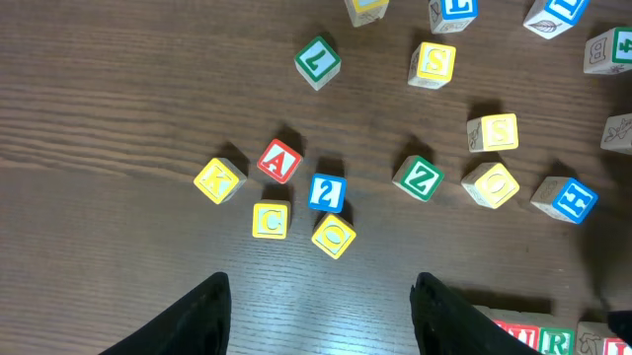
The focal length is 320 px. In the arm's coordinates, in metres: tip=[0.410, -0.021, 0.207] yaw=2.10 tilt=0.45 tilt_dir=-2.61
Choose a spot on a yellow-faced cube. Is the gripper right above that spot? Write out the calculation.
Yellow-faced cube: at (334, 235)
Going straight down, the gripper lands at: (317, 211)
Gap right in the image ≈ 0.015 m
Gap up in the image ≈ -0.017 m
Image right, in the arm's axes = (cos(yaw), sin(yaw)) = (cos(2.10), sin(2.10)) = (-0.505, 0.863)
Image up, in the arm's axes = (-sin(yaw), cos(yaw)) = (-0.863, -0.505)
Move = gap right * image right + gap up * image up = 0.015 * (-0.505, 0.863) + (-0.017) * (-0.863, -0.505) = (0.007, 0.022) m
Goal = tip + move = (0.410, -0.021) + (0.007, 0.022) = (0.417, 0.001) m
Length of the move = sqrt(0.007^2 + 0.022^2) = 0.023 m
Lined up (within 0.02 m)? 0.023 >= 0.02, so no
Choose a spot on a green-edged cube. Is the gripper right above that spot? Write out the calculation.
Green-edged cube: at (556, 338)
Going straight down, the gripper lands at: (317, 211)
Gap right in the image ≈ 0.211 m
Gap up in the image ≈ -0.108 m
Image right, in the arm's axes = (cos(yaw), sin(yaw)) = (cos(2.10), sin(2.10)) = (-0.505, 0.863)
Image up, in the arm's axes = (-sin(yaw), cos(yaw)) = (-0.863, -0.505)
Move = gap right * image right + gap up * image up = 0.211 * (-0.505, 0.863) + (-0.108) * (-0.863, -0.505) = (-0.013, 0.237) m
Goal = tip + move = (0.410, -0.021) + (-0.013, 0.237) = (0.397, 0.216) m
Length of the move = sqrt((-0.013)^2 + 0.237^2) = 0.237 m
Lined up (within 0.02 m)? 0.237 >= 0.02, so no
